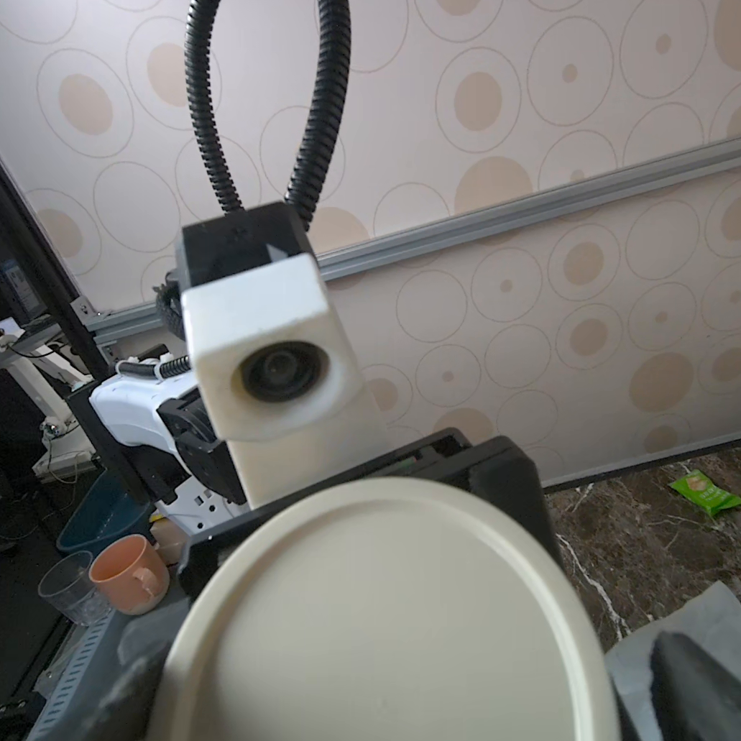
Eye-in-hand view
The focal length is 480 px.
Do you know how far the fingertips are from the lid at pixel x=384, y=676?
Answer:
0.3 inches
